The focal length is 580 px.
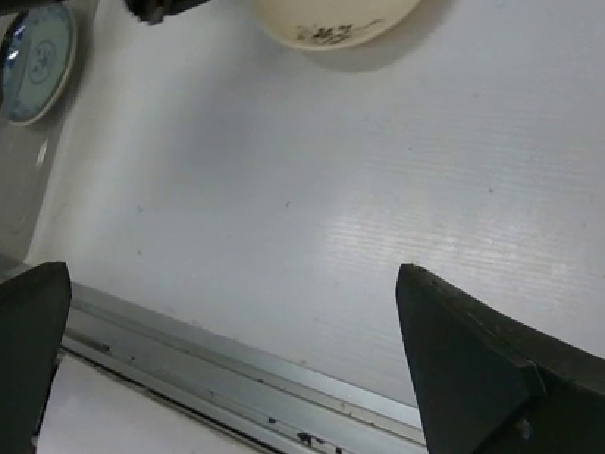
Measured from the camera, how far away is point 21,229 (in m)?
0.592

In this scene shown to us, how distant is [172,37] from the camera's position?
53.9cm

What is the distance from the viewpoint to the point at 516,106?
1.156 feet

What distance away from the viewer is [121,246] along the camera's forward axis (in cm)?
52.7

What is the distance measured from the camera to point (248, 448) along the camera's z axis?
408mm

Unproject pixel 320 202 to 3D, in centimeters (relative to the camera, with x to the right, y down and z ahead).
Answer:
(1.2, -1.8, 41.5)

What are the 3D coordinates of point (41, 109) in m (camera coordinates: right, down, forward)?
(-0.281, -0.127, 0.594)

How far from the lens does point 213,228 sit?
0.468 metres

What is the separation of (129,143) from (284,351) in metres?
0.266

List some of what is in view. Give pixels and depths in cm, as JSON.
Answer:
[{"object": "white counter", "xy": [254, 163], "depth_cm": 45.5}, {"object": "teal-blue plate", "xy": [37, 60], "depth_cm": 60.4}, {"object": "metal rail", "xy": [254, 369], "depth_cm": 42.7}]

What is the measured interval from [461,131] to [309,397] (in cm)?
20.2

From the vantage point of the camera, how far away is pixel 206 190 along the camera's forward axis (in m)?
0.479

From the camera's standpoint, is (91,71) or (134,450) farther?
(91,71)

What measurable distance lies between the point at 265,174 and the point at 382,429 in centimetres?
20.1

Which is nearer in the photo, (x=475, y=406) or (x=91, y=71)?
(x=475, y=406)

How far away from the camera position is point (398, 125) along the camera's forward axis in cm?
39.3

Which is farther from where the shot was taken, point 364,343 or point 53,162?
point 53,162
